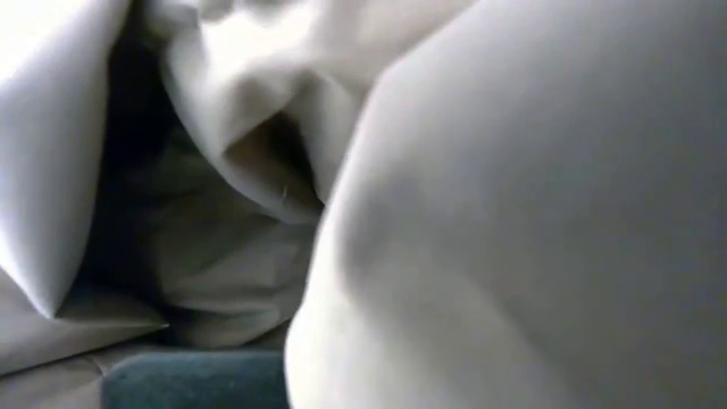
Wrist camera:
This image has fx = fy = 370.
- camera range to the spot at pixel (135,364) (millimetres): 34
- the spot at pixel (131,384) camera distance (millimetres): 35
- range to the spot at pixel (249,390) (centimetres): 3.5
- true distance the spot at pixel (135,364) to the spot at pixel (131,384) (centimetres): 0.3
